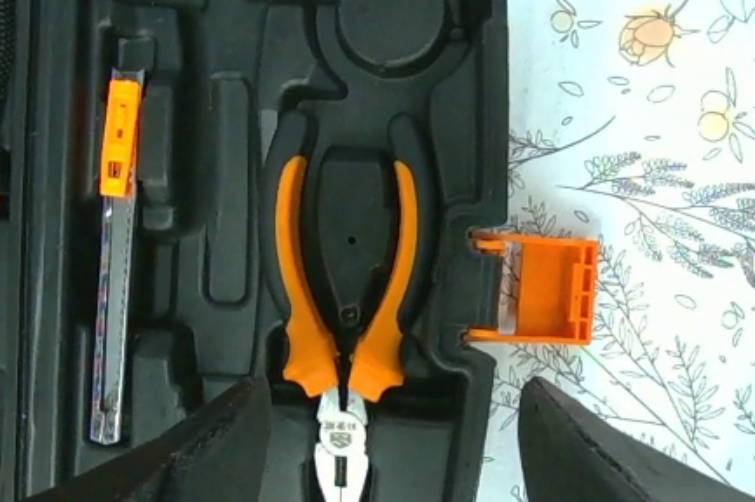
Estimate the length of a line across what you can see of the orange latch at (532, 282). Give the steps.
Actual size ≈ 3.6 cm
Opposite edges: (529, 342), (536, 238)
Size in the image = sqrt((536 - 529)^2 + (342 - 238)^2) = 104 px
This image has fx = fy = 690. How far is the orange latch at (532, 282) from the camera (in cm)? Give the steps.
Distance from the camera = focal length * actual size / size in the image = 690 * 3.6 / 104 = 23.9 cm
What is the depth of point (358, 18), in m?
0.223
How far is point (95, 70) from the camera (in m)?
0.221
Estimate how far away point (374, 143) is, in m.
0.228
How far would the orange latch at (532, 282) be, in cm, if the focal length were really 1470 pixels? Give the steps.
Distance from the camera = focal length * actual size / size in the image = 1470 * 3.6 / 104 = 50.9 cm
